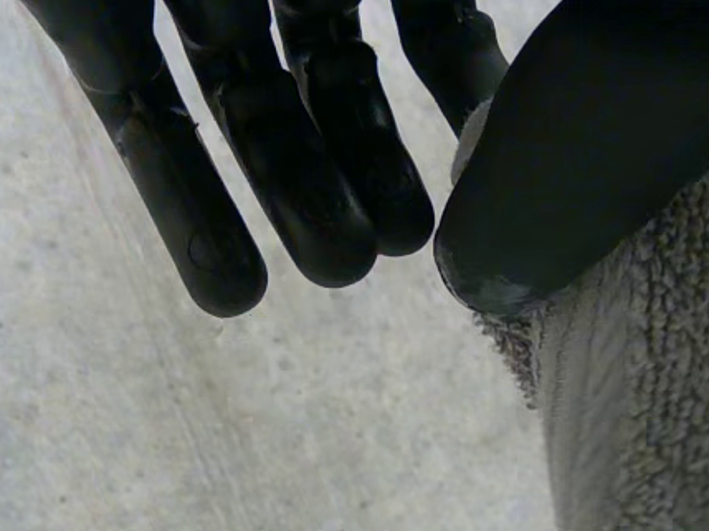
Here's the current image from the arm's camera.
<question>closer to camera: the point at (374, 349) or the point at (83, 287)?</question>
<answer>point at (83, 287)</answer>
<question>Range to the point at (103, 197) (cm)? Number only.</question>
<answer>69.1</answer>
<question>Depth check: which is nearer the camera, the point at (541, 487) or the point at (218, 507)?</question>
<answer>point at (218, 507)</answer>
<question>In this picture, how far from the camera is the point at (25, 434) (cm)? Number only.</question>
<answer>61.4</answer>
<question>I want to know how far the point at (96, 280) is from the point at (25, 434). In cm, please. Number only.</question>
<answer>15.8</answer>
